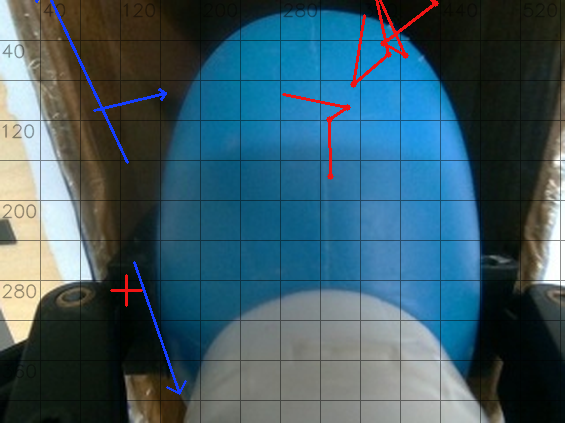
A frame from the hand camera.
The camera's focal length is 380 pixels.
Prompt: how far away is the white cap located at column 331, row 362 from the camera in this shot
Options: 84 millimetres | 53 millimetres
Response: 53 millimetres

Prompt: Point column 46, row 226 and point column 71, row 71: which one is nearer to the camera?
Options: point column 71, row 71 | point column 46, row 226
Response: point column 71, row 71

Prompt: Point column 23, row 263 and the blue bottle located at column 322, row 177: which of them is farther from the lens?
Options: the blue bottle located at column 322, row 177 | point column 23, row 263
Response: point column 23, row 263

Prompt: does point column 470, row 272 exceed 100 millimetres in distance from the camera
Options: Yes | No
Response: No

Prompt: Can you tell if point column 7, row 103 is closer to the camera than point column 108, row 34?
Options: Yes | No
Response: No

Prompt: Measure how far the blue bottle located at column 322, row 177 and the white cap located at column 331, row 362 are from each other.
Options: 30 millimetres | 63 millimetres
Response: 30 millimetres

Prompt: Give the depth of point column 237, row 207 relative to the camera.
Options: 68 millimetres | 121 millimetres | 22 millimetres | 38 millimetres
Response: 68 millimetres

